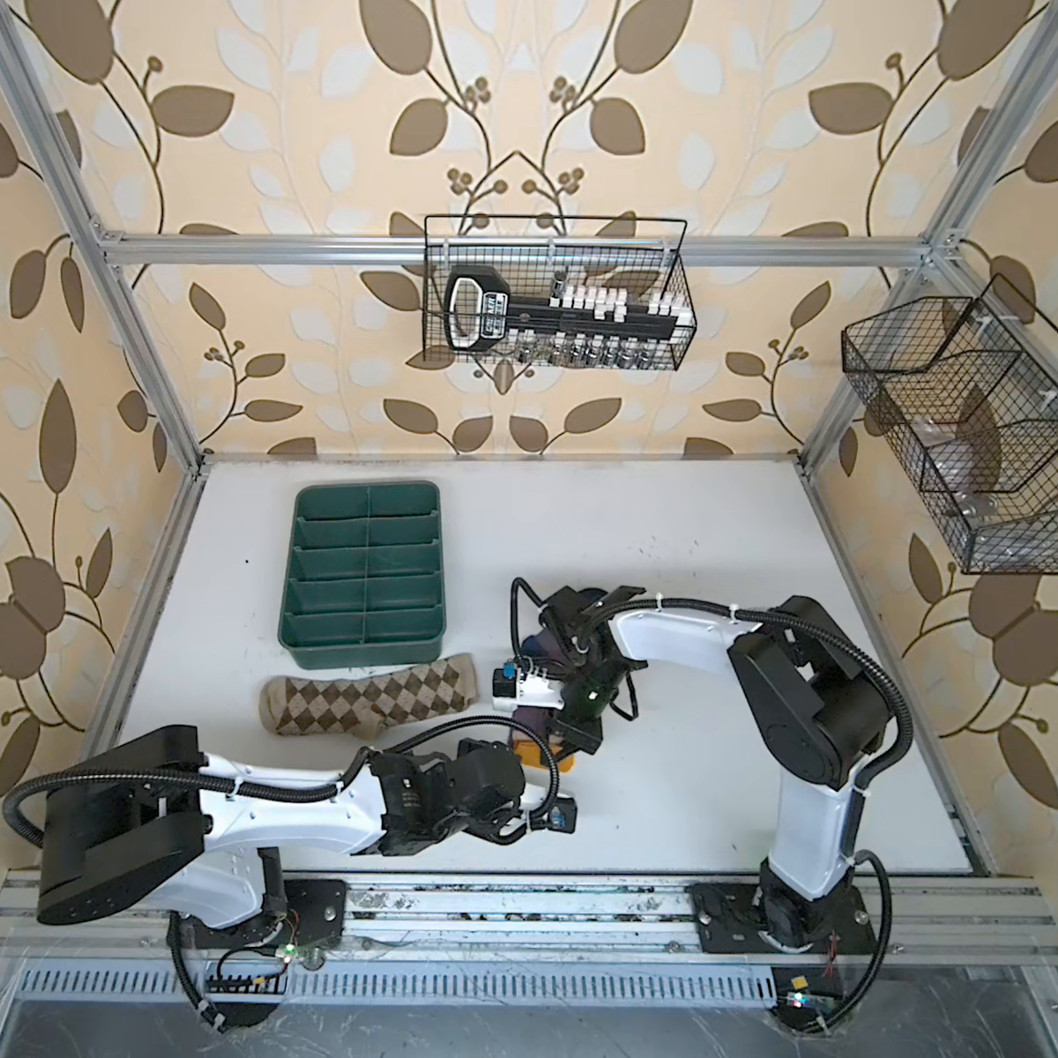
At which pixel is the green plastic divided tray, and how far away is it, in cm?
(363, 584), 97.0 cm
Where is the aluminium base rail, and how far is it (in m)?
(312, 941), 0.732 m
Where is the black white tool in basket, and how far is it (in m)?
(481, 313), 0.851 m
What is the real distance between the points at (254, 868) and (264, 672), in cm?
35.1
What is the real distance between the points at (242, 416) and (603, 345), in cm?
67.5
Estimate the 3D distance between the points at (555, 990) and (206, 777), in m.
0.497
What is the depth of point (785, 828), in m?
0.613
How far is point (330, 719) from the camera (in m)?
0.901
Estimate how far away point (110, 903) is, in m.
0.436
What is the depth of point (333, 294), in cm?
100.4
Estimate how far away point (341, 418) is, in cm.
119.0
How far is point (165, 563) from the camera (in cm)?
112.7
